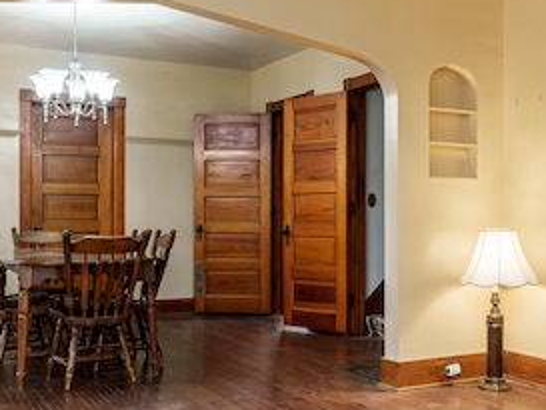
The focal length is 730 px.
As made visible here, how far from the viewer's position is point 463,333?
15.3ft

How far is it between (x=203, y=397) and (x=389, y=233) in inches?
59.8

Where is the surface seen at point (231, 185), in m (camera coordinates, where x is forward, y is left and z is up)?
(8.10, 0.43, 0.21)

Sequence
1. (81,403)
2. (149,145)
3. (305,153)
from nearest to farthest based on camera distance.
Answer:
(81,403)
(305,153)
(149,145)

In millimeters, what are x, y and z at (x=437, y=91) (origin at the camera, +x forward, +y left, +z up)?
(4877, -1117, 772)

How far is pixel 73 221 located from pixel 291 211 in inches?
93.6

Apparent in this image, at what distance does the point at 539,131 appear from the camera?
4.56 meters

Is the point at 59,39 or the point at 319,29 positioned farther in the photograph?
the point at 59,39

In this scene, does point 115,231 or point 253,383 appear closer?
point 253,383

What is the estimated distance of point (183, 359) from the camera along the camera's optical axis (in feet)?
18.5

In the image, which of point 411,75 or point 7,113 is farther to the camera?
point 7,113

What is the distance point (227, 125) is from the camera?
8120 mm

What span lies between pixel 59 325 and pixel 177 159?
363cm

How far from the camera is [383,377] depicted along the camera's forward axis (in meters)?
4.60

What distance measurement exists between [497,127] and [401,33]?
3.04 feet

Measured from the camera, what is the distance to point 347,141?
6624 millimetres

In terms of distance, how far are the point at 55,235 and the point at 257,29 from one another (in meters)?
2.97

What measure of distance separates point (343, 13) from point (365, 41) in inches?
8.4

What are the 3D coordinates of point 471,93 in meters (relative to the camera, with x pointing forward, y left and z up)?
(4.88, -1.35, 0.76)

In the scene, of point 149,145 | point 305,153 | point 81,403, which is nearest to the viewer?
point 81,403

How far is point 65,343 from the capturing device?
5897mm

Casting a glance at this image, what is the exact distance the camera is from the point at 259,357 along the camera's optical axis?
5.68 m

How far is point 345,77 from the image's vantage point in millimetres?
6817
